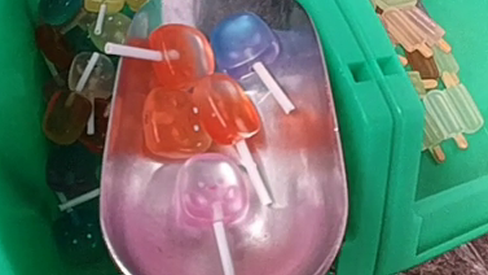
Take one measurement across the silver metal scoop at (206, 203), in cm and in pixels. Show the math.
Actual size ≈ 5.5 cm
Endpoints: (101, 203), (347, 203)
Size in pixels = 347 − 101 = 246 px
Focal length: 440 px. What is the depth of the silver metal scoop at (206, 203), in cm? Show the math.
Distance from the camera = focal length × actual size / size in pixels = 440 × 5.5 / 246 = 9.8 cm
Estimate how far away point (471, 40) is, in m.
0.214
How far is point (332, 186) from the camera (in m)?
0.099
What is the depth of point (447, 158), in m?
0.201
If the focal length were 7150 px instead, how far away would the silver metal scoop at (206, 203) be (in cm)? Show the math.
Distance from the camera = focal length × actual size / size in pixels = 7150 × 5.5 / 246 = 159.9 cm
